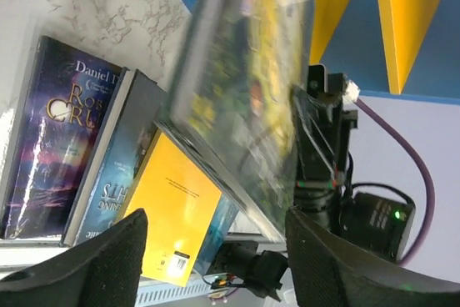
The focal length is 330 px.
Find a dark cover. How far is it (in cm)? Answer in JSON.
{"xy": [72, 83], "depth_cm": 35.6}
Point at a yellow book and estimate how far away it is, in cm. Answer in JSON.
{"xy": [177, 198], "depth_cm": 45.8}
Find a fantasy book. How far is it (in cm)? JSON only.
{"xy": [226, 114], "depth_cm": 13.3}
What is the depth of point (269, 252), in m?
0.64
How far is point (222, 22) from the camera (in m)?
0.13
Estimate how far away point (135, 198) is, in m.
0.41
